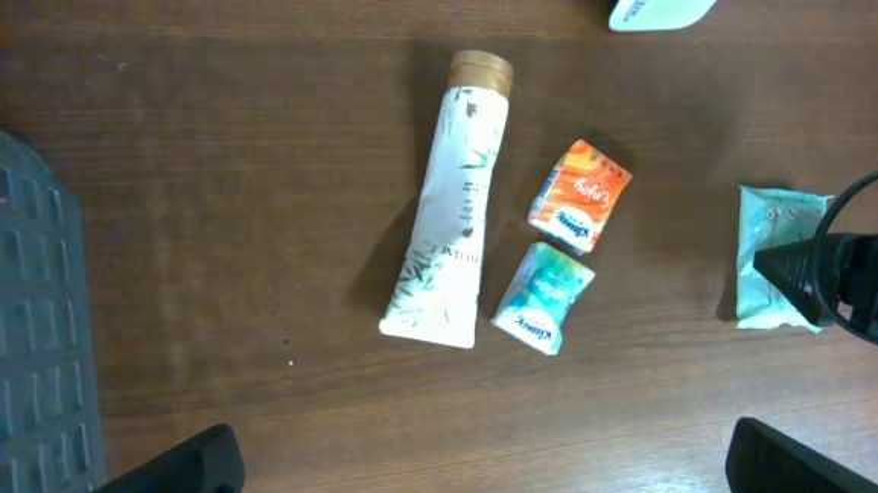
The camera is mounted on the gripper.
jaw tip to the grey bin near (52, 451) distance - 29cm
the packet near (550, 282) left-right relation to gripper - right
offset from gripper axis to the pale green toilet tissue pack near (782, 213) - 26cm right; 7cm down
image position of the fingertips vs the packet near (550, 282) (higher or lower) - lower
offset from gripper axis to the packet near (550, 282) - 5cm right; 9cm down
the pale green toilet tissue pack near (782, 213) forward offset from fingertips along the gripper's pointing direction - 35cm
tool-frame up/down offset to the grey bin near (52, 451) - 13cm down
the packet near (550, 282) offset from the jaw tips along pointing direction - 26cm
